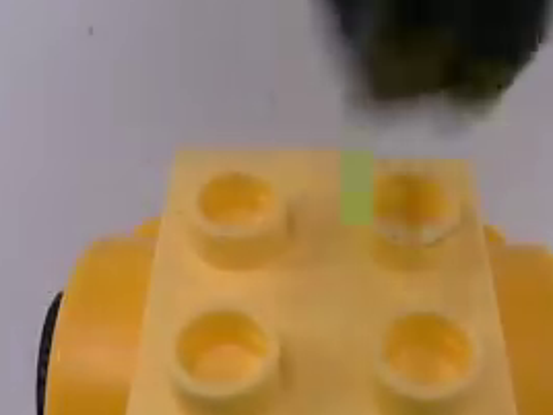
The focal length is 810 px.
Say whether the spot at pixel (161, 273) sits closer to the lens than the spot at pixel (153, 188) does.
yep
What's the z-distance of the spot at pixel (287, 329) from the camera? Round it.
~0.07 m
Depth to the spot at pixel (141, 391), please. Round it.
~0.07 m
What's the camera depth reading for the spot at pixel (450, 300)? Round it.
~0.07 m
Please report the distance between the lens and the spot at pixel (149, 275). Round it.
~0.08 m
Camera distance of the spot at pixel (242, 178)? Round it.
~0.08 m
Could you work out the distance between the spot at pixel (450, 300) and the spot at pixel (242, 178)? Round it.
~0.02 m
